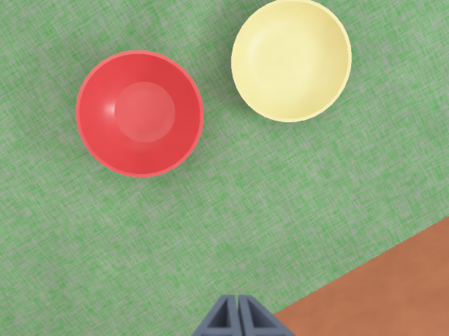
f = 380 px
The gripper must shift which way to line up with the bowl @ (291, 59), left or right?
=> My answer: right.
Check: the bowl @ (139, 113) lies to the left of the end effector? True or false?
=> true
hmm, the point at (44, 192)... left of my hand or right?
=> My answer: left.
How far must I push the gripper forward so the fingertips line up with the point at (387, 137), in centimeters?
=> 28.3 cm from the fingertips.
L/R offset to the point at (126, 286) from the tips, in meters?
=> 0.093 m to the left, roughly.
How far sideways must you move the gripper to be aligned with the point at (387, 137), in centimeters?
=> 17.9 cm to the right.
